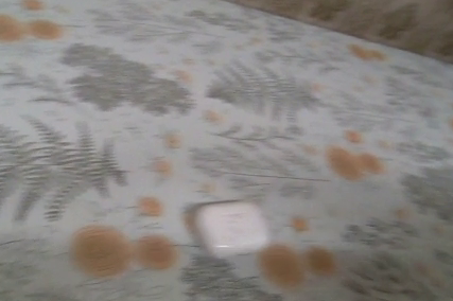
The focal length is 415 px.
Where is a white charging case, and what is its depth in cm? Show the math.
Position in the image: (232, 229)
Edges: (226, 201), (235, 254)
Apparent span = √((235 - 226)² + (254 - 201)²) = 54 px
Real span ≈ 4.2 cm
Depth = focal length · real span / apparent span = 415 · 4.2 / 54 = 32.3 cm
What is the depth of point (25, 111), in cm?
33.1
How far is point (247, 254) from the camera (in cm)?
32.9
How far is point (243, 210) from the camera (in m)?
0.33
